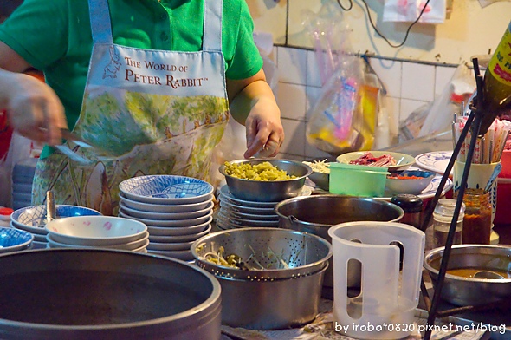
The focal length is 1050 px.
Set the gripper width for the stainless steel bowl seen at (x=268, y=284): how wide is it? Tell me briefly.
Around 0.18 m across.

What is the depth value of the ceramic bowl seen at (x=113, y=246)? Tell me briefly.
It's 1.51 m away.

Planning a pinch grasp on the large metal pot seen at (x=333, y=215): how wide is it? Tell me briefly.
Looks like 0.21 m.

